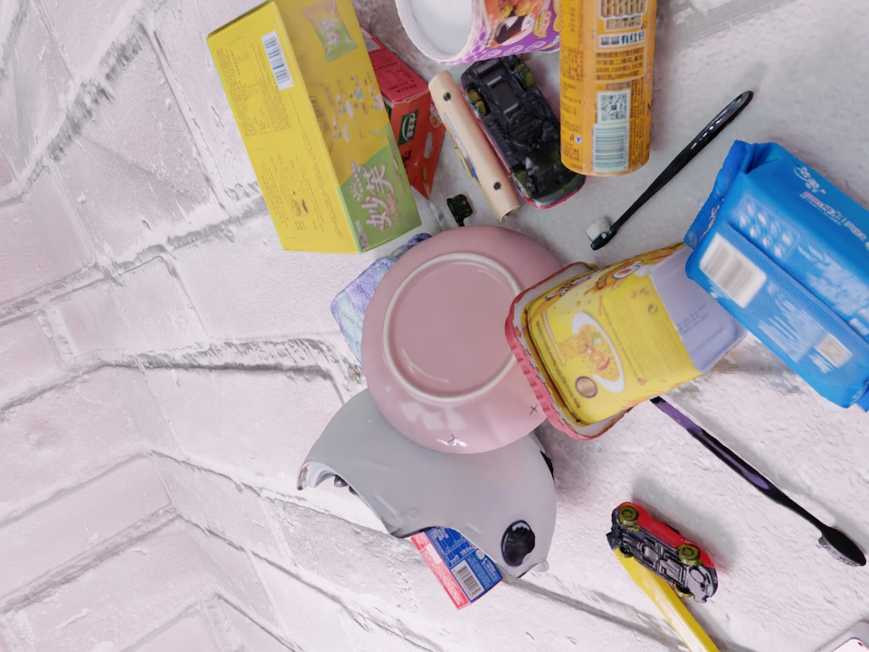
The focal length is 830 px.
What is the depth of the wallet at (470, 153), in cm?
65.3
